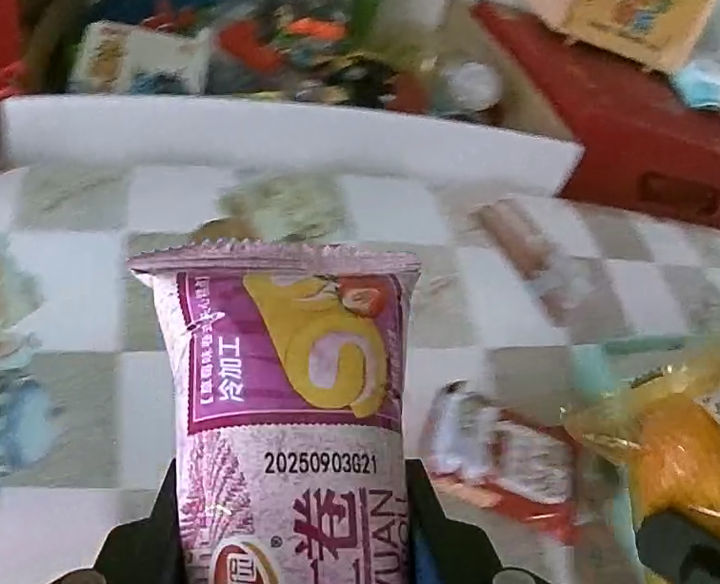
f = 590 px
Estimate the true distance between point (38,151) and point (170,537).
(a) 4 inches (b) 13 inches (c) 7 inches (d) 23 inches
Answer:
(b)
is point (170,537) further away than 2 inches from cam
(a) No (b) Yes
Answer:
(b)
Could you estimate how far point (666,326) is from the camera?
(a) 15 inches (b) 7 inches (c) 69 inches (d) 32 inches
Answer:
(a)
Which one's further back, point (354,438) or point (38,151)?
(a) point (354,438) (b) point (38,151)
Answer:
(b)
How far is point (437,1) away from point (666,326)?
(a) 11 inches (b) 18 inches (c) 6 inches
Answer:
(b)
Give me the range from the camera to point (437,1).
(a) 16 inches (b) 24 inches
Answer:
(b)
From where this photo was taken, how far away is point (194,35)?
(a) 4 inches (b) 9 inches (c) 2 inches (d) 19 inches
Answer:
(d)
